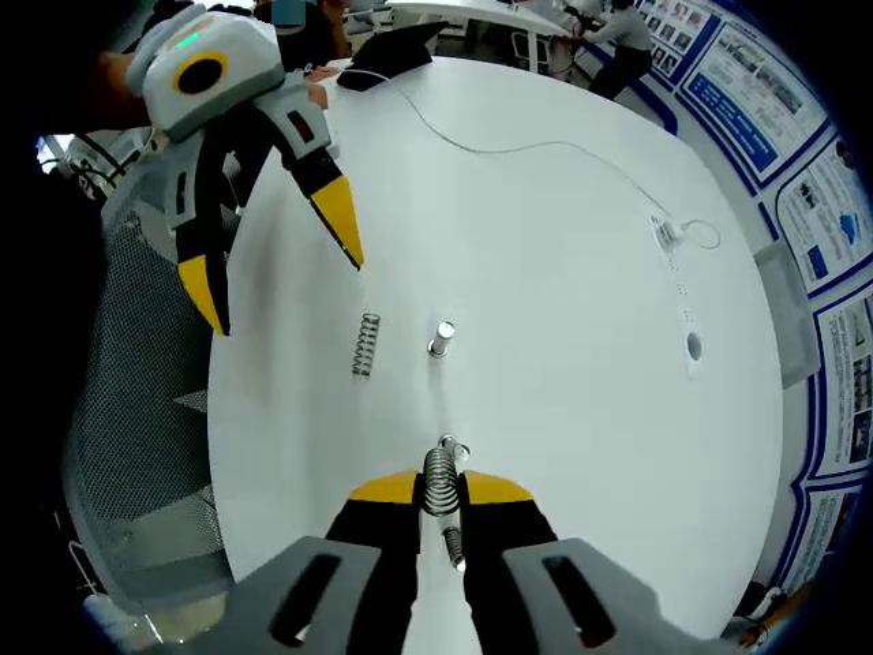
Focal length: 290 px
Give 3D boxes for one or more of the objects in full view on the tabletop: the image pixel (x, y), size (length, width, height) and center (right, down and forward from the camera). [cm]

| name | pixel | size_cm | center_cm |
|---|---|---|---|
| silver metal cylinder | [438, 345] | [1.4, 1.2, 5.9] | [0.3, 1.2, 22.0] |

